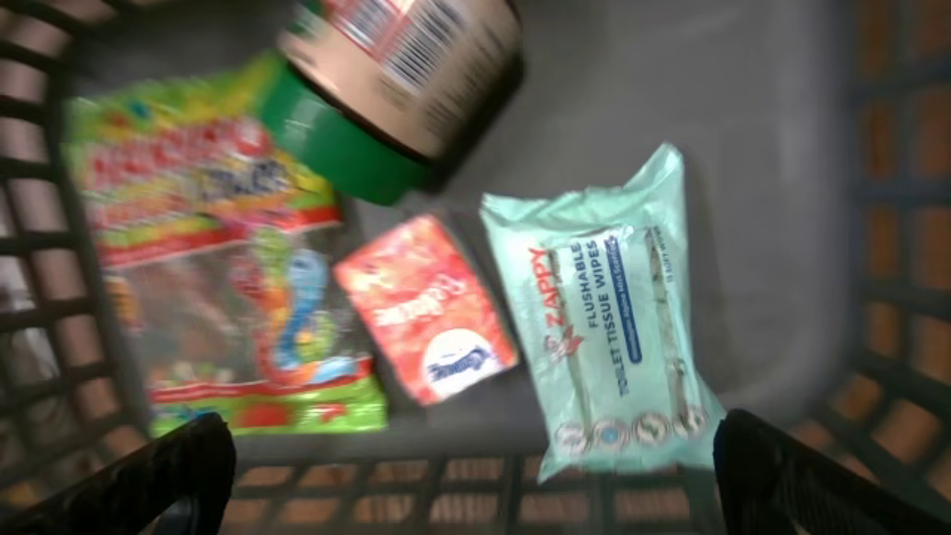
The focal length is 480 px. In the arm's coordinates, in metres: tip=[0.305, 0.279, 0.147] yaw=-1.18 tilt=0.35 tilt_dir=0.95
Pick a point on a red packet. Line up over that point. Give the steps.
Red packet: pixel (410, 283)
Going straight down, the gripper lands at: (524, 313)
Gap right in the image ~ -0.048 m
Gap up in the image ~ 0.010 m
Image right, in the arm's axes = (cos(yaw), sin(yaw)) = (cos(-1.18), sin(-1.18)) = (0.381, -0.925)
Image up, in the arm's axes = (-sin(yaw), cos(yaw)) = (0.925, 0.381)
Move = gap right * image right + gap up * image up = -0.048 * (0.381, -0.925) + 0.010 * (0.925, 0.381) = (-0.009, 0.048) m
New position = tip + move = (0.305, 0.279) + (-0.009, 0.048) = (0.296, 0.327) m
Distance to move = sqrt((-0.009)**2 + 0.048**2) = 0.049 m
Lined up already (within 0.02 m)? 0.049 >= 0.02, so no
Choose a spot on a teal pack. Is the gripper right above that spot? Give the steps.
Teal pack: pixel (589, 247)
Going straight down, the gripper lands at: (524, 313)
Gap right in the image ~ 0.024 m
Gap up in the image ~ 0.028 m
Image right, in the arm's axes = (cos(yaw), sin(yaw)) = (cos(-1.18), sin(-1.18)) = (0.381, -0.925)
Image up, in the arm's axes = (-sin(yaw), cos(yaw)) = (0.925, 0.381)
Move = gap right * image right + gap up * image up = 0.024 * (0.381, -0.925) + 0.028 * (0.925, 0.381) = (0.035, -0.012) m
New position = tip + move = (0.305, 0.279) + (0.035, -0.012) = (0.340, 0.267) m
Distance to move = sqrt(0.035**2 + (-0.012)**2) = 0.037 m
Lined up (within 0.02 m)? 0.037 >= 0.02, so no
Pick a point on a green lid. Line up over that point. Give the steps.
Green lid: pixel (324, 140)
Going straight down, the gripper lands at: (524, 313)
Gap right in the image ~ -0.064 m
Gap up in the image ~ 0.064 m
Image right, in the arm's axes = (cos(yaw), sin(yaw)) = (cos(-1.18), sin(-1.18)) = (0.381, -0.925)
Image up, in the arm's axes = (-sin(yaw), cos(yaw)) = (0.925, 0.381)
Move = gap right * image right + gap up * image up = -0.064 * (0.381, -0.925) + 0.064 * (0.925, 0.381) = (0.035, 0.084) m
New position = tip + move = (0.305, 0.279) + (0.035, 0.084) = (0.340, 0.363) m
Distance to move = sqrt(0.035**2 + 0.084**2) = 0.091 m
Lined up already (within 0.02 m)? 0.091 >= 0.02, so no
